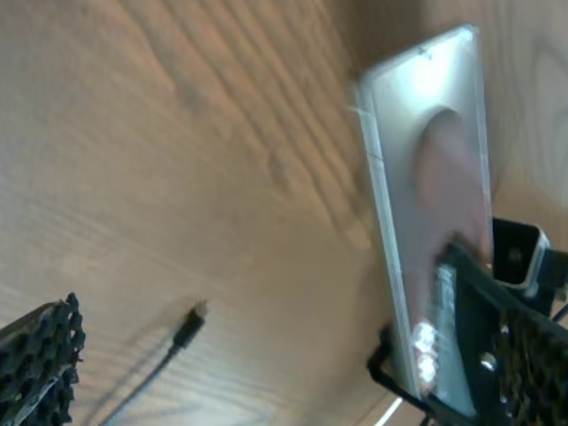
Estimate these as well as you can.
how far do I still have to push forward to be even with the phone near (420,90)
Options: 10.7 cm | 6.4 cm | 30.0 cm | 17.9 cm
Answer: 10.7 cm
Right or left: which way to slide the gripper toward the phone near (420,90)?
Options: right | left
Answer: right
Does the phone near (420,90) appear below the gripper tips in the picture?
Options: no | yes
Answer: no
